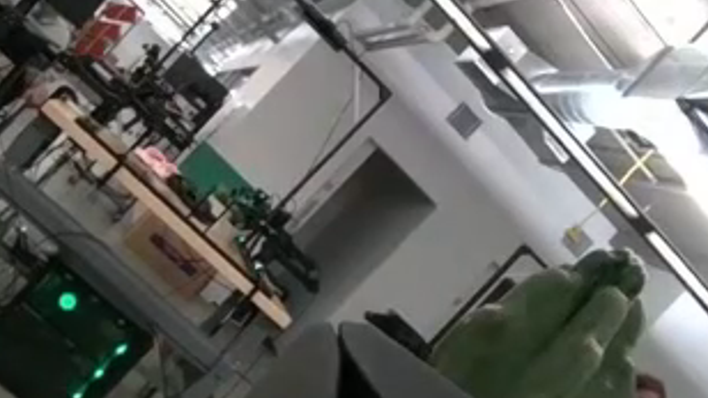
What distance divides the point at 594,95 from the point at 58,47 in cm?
268.2

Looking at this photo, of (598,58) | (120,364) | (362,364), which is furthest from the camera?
(598,58)

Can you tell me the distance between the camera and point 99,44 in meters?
3.48

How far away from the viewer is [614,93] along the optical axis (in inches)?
151.96

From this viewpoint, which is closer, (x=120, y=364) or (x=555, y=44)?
(x=120, y=364)

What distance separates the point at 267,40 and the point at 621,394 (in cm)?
406.9

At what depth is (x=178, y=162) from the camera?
11.176ft

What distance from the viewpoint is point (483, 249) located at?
4.87 metres

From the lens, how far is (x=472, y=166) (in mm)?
4961

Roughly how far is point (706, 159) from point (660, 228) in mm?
716

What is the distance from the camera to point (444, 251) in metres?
4.87

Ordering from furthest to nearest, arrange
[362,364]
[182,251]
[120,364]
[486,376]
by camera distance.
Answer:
[182,251] → [120,364] → [486,376] → [362,364]

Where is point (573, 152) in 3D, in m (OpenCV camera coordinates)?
(1.142, -0.238, 4.075)

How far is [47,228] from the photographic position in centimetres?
264.7

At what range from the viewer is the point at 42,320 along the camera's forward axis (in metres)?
2.60

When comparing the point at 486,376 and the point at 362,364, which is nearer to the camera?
the point at 362,364

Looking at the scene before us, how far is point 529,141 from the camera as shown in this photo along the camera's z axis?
4.95m

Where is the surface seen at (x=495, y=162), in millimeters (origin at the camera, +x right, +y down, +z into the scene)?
(901, -234, 4968)

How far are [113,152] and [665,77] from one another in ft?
8.37

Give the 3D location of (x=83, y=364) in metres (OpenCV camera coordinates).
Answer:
(-1.002, 0.614, 2.652)

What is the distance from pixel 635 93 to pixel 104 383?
109.27 inches

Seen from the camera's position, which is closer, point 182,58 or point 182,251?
point 182,251

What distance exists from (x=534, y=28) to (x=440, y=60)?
0.62 metres
